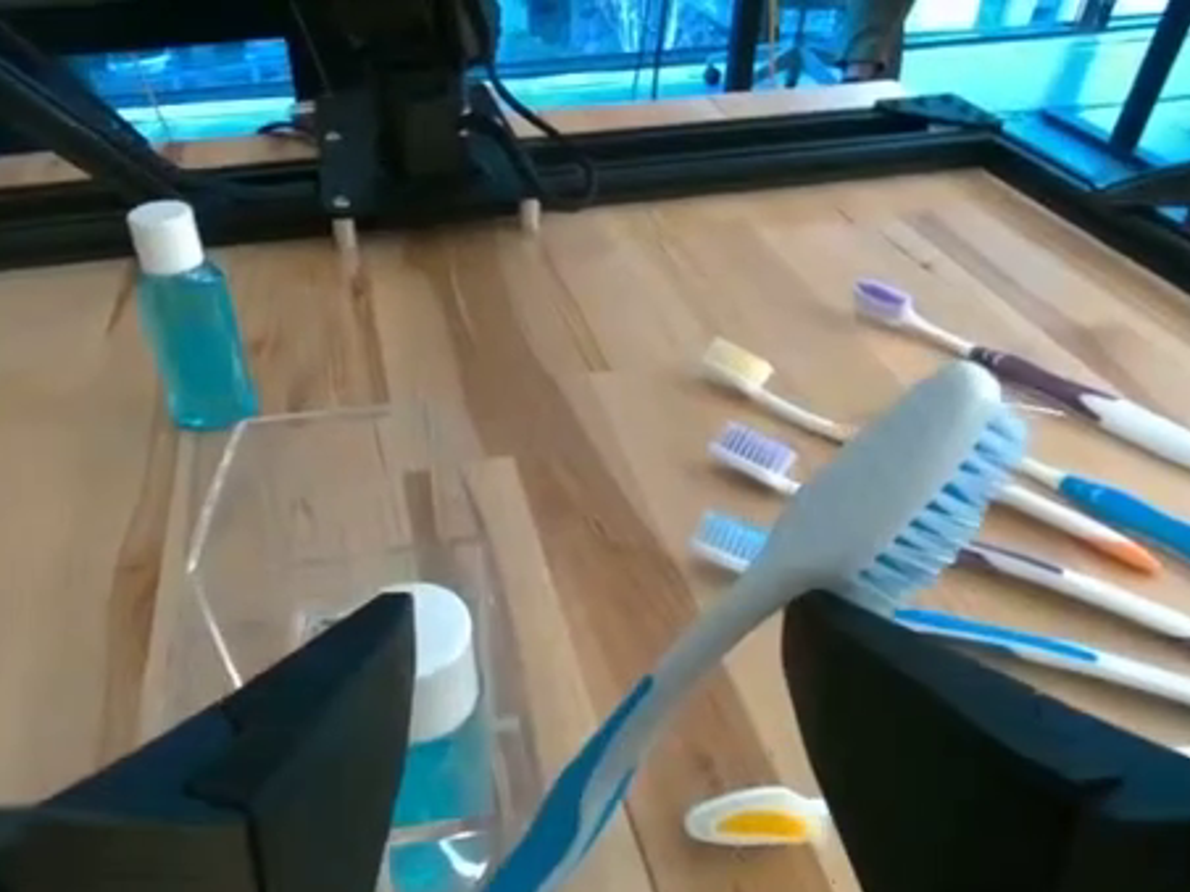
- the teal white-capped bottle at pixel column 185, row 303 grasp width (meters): 0.03
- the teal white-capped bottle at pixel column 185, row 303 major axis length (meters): 0.09
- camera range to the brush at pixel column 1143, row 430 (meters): 0.33
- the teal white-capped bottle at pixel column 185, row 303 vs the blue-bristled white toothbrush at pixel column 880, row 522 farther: teal white-capped bottle
